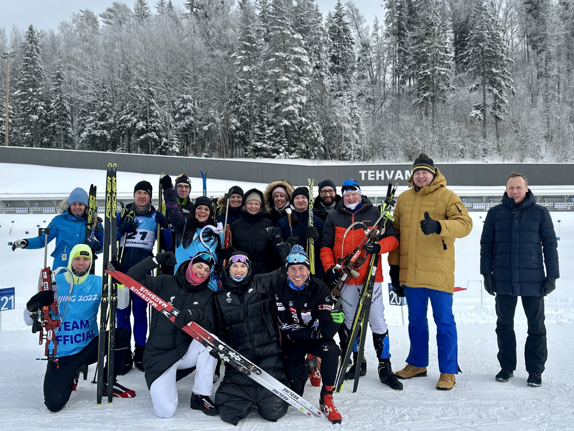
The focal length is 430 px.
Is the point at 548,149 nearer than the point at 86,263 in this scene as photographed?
No

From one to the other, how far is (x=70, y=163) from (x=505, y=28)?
139ft

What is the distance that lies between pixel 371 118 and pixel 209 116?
13471mm

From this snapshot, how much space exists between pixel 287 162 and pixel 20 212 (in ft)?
57.8

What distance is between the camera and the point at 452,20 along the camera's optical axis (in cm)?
4584

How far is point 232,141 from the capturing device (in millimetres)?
34531

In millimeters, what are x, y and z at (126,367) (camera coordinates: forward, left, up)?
(4004, 1502, -1413)

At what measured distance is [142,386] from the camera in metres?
3.74

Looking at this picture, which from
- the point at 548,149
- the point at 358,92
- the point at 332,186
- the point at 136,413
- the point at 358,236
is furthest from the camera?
the point at 358,92

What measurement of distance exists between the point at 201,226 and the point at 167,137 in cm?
3128

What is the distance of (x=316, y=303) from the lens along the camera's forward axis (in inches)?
132

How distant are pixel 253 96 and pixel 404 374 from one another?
102ft

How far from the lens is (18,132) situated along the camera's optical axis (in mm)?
35469

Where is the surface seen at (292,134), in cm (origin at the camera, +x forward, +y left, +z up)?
(3180, -44, 601)

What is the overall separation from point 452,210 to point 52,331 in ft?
11.1

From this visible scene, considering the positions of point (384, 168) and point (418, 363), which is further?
point (384, 168)

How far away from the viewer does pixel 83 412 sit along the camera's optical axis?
322 centimetres

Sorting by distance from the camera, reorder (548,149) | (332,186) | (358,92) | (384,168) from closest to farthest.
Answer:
(332,186), (384,168), (548,149), (358,92)

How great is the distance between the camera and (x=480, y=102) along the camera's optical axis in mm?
34812

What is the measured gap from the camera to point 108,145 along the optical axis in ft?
115

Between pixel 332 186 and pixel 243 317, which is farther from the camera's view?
pixel 332 186

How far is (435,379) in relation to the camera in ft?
12.5

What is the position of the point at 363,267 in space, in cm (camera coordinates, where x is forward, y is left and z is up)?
(378, -67, -46)
